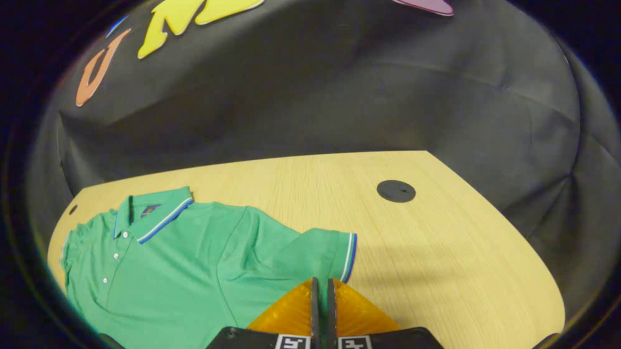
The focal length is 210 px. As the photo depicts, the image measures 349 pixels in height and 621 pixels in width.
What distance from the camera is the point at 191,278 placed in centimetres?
13.5

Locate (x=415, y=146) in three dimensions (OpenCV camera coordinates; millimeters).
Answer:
(214, -72, 366)

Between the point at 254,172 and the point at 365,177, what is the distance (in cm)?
17.9

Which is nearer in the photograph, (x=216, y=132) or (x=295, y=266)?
(x=295, y=266)

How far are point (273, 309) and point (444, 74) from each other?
43.4cm

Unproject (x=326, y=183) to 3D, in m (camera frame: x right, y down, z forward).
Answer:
(0.022, 0.014, 0.277)

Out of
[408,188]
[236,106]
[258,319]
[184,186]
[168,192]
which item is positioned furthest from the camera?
[236,106]

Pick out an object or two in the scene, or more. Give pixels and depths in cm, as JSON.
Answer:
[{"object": "shirt", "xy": [186, 264], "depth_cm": 14.9}, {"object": "table", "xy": [437, 258], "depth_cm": 14.2}]

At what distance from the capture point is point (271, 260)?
0.538 feet

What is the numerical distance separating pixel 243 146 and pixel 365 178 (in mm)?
254

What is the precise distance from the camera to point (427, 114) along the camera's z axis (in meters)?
0.319

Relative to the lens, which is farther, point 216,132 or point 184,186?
point 216,132

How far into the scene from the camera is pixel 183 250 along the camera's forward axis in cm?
16.7

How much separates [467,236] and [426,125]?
264 millimetres

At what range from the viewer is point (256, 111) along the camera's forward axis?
34.8cm

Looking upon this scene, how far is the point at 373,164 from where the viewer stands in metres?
0.320

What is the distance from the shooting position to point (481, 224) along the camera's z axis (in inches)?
6.61

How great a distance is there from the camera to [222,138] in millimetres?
379
